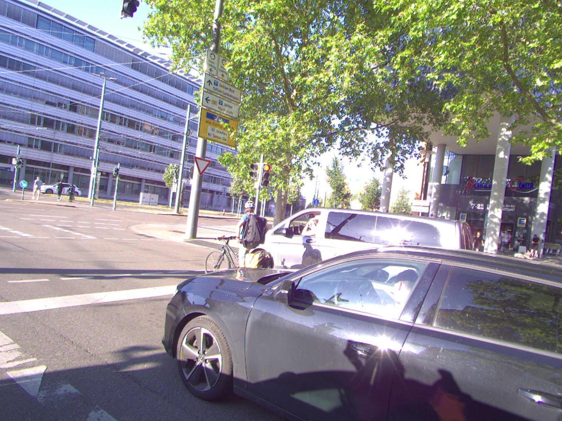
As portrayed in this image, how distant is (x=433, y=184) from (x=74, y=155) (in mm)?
53031

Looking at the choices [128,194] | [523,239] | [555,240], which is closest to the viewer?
[523,239]

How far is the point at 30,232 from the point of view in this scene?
11510 mm

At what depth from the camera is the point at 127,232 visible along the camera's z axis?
15.5 metres

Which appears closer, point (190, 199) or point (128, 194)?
point (128, 194)

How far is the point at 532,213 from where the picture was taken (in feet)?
93.8

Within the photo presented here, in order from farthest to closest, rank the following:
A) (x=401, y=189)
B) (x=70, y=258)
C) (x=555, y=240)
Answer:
(x=401, y=189)
(x=555, y=240)
(x=70, y=258)

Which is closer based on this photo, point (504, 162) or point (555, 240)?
point (504, 162)

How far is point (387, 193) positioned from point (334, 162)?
947 centimetres

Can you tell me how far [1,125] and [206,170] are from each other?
50.5 meters

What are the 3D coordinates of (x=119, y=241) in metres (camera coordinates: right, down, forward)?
(-5.42, 1.00, 12.08)

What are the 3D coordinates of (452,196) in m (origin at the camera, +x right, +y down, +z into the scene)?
(19.12, -1.53, 37.46)

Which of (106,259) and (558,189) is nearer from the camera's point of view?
(106,259)

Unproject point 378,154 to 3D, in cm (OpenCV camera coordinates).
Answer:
(532, -292, 1861)

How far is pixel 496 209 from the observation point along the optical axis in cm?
2191

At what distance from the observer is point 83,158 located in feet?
190

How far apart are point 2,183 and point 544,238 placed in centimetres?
6635

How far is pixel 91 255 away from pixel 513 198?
3329cm

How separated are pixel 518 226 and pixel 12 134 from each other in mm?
63366

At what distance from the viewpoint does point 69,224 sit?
15.6m

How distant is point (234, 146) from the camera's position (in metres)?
16.1

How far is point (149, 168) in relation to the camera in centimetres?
6692

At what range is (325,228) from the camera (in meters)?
7.38
